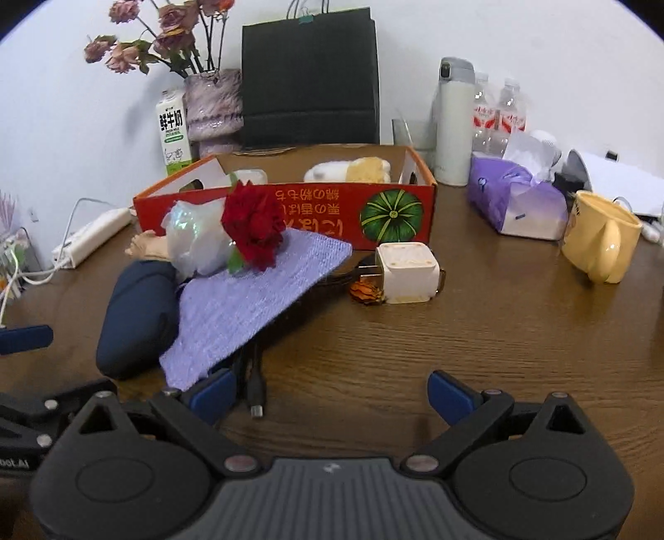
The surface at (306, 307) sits nine inches from the camera.
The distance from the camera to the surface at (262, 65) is seventeen inches.
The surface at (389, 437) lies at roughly six inches from the camera.
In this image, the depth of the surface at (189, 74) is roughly eighteen inches.
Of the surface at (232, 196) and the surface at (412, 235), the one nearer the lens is the surface at (232, 196).
